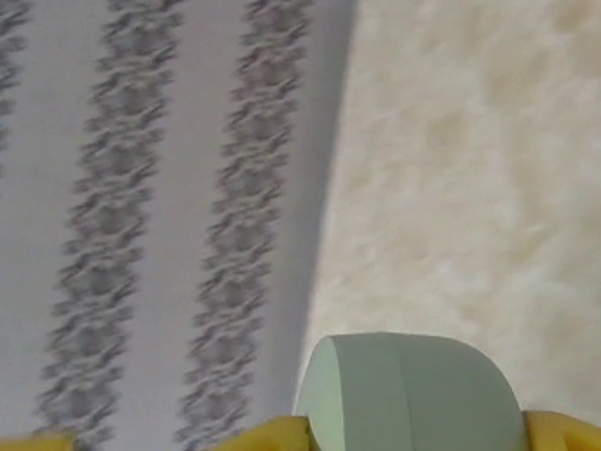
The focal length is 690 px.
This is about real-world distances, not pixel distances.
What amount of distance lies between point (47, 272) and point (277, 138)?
263 mm

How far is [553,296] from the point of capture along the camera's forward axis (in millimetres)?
371

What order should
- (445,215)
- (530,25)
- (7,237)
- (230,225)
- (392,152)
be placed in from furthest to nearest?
(230,225), (7,237), (392,152), (445,215), (530,25)

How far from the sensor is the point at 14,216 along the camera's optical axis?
2.229 ft

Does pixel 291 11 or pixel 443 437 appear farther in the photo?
pixel 291 11

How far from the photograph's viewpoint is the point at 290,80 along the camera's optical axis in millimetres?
757

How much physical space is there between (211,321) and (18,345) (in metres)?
0.179

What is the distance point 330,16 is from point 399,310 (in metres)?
0.381

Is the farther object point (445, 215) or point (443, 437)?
point (445, 215)

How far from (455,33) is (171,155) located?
0.333 metres

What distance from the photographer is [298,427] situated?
0.291ft

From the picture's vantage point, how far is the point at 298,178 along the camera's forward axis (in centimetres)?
76.5

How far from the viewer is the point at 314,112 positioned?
767mm

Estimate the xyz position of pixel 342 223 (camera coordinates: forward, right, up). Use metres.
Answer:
(0.671, 0.042, 0.002)

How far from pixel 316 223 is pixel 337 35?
0.701 ft

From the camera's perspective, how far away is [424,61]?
1.829 ft

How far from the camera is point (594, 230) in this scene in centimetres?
34.6

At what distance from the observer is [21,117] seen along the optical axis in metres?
0.676

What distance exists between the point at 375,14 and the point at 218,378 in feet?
1.347

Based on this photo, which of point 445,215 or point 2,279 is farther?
point 2,279

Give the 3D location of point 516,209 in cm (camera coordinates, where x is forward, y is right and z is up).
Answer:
(41.3, 13.4, 1.0)

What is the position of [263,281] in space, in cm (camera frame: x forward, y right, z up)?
(76.0, -3.7, -6.0)

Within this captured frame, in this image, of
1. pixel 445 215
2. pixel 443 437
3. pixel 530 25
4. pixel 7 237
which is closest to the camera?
pixel 443 437
